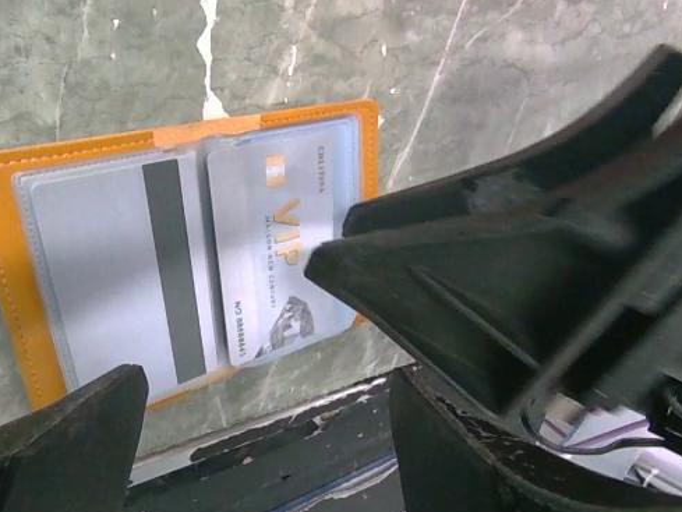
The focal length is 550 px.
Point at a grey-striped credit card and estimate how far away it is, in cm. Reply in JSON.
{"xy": [119, 226], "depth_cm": 18.4}
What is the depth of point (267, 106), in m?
0.209
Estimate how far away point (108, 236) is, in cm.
18.3
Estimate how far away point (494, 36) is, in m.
0.267
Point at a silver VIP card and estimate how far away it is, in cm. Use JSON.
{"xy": [283, 183], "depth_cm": 20.9}
